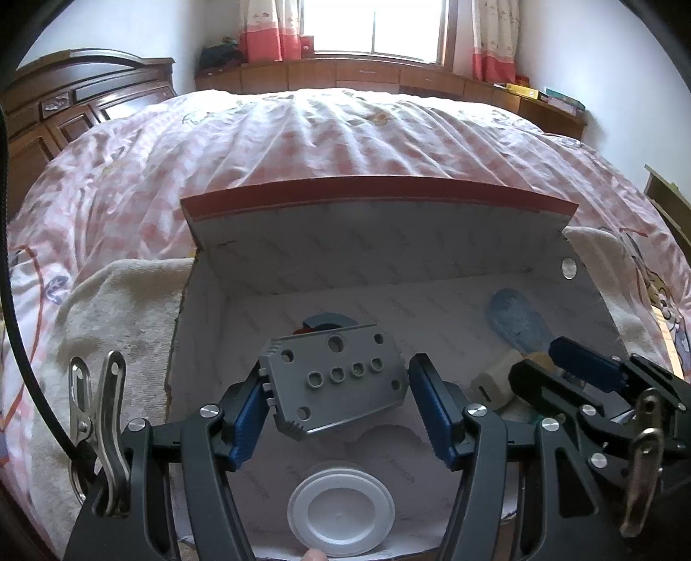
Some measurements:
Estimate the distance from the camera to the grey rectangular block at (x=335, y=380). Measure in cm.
The z-distance from the camera to the grey rectangular block at (x=335, y=380) is 10.2cm.
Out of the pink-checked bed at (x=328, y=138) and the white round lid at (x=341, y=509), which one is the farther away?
Comparing the white round lid at (x=341, y=509) and the pink-checked bed at (x=328, y=138), the more distant object is the pink-checked bed.
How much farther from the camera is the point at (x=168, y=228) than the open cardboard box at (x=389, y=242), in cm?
The depth offset of the point at (x=168, y=228) relative to the open cardboard box at (x=389, y=242) is 7.7cm.
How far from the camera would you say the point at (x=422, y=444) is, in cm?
The camera is separated from the point at (x=422, y=444) by 12.8cm.
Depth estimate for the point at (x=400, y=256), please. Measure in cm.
The z-distance from the camera to the point at (x=400, y=256) is 17.7cm.
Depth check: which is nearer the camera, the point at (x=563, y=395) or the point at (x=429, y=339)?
In this photo, of the point at (x=563, y=395) and the point at (x=429, y=339), the one closer to the camera is the point at (x=563, y=395).
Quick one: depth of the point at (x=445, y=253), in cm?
From the lens, the point at (x=445, y=253) is about 17.9cm away.
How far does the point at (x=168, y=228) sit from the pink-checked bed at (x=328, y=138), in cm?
The estimated distance from the point at (x=168, y=228) to the pink-checked bed at (x=328, y=138) is 22.9cm.
